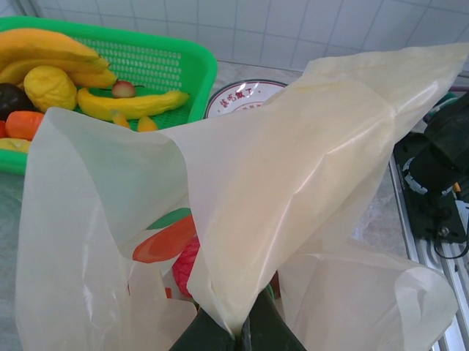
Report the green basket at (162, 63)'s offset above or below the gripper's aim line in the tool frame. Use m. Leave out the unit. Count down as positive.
-0.023
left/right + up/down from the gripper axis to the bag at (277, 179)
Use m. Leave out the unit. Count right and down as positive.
0.013, -0.029
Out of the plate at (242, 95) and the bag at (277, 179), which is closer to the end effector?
bag
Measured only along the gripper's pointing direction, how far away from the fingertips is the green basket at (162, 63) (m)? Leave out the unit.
0.422
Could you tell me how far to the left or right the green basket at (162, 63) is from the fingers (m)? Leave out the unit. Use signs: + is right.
-0.118
